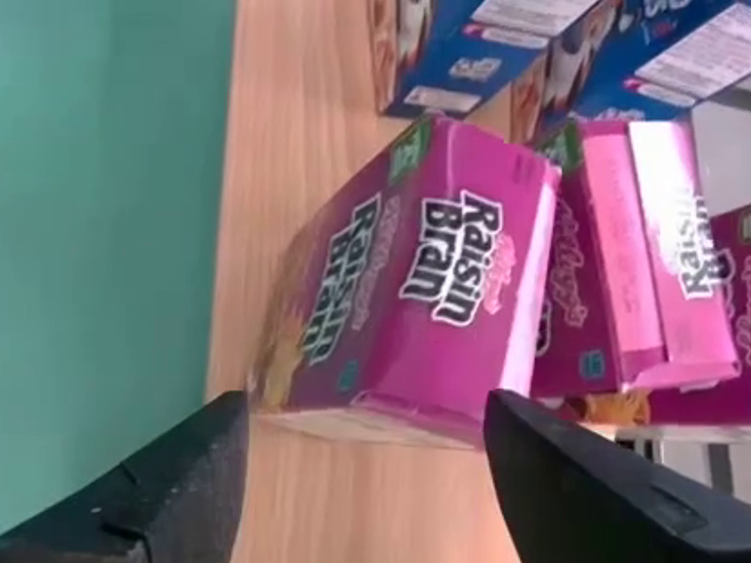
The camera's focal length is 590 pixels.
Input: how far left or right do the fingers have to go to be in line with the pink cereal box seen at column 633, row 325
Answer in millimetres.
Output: In the left-right direction, the pink cereal box seen at column 633, row 325 is displaced from the claw by 64 mm right.
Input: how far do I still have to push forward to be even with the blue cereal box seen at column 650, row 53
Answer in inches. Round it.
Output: Counting only the direction the gripper points, the blue cereal box seen at column 650, row 53 is ahead of the jaw tips by 6 in.
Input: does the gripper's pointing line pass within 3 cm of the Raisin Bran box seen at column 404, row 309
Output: yes
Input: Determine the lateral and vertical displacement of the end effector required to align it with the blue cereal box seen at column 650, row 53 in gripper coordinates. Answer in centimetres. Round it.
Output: To center the blue cereal box seen at column 650, row 53 on the tool axis, the gripper moves 11 cm right and 7 cm up.
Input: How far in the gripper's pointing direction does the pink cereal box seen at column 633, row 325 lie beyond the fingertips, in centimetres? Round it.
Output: Measured along the approach axis, the fingertips are short of the pink cereal box seen at column 633, row 325 by 4 cm.
